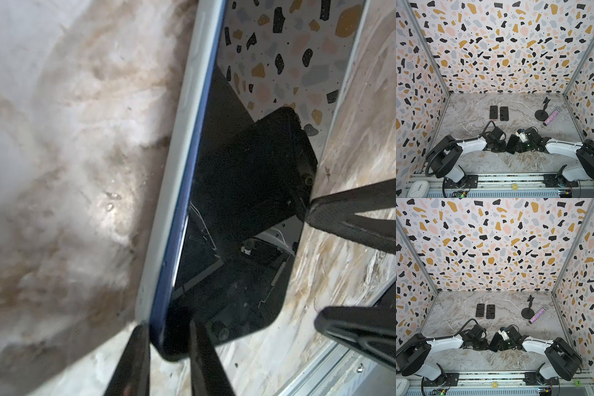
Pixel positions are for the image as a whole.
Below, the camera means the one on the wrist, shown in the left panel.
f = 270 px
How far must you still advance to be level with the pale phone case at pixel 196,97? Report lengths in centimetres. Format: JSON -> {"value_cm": 2.7}
